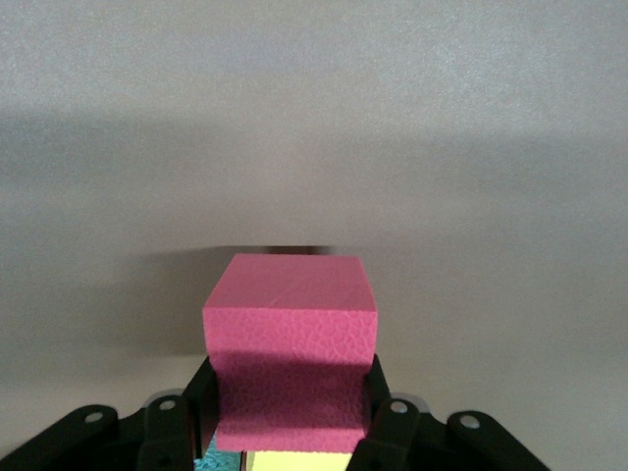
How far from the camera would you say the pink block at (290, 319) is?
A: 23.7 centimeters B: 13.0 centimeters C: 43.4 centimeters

B

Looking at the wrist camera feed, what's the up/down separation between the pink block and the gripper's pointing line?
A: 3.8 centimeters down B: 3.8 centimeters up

B

